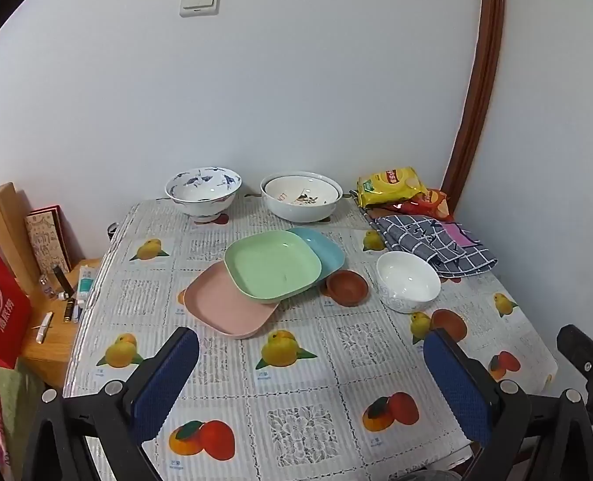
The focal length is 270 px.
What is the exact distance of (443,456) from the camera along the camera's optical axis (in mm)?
222

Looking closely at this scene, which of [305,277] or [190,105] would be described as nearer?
[305,277]

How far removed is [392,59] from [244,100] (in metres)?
0.398

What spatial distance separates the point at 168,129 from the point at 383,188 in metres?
0.563

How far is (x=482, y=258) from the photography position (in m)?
0.514

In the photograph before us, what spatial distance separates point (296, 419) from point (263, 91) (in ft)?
2.127

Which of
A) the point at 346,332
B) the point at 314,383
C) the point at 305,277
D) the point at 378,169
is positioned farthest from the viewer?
the point at 378,169

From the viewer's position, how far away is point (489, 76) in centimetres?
54.5

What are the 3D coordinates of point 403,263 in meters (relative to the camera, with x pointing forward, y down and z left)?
(0.471, 0.042, -0.198)

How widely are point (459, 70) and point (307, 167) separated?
572 mm

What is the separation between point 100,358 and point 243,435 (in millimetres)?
240

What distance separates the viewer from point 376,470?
0.218 meters

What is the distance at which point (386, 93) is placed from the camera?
2.029 feet

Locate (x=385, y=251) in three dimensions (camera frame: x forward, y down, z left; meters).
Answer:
(0.568, 0.023, -0.193)

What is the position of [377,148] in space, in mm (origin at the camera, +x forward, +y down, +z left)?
(713, -265, -227)

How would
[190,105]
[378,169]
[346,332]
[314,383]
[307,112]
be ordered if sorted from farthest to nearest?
[378,169] → [307,112] → [190,105] → [346,332] → [314,383]

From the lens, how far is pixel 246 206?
2.163ft

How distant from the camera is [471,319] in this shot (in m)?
0.418

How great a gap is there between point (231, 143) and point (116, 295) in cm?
44.0

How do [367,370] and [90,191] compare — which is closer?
[367,370]

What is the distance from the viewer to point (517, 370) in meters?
0.318

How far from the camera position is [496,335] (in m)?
0.387
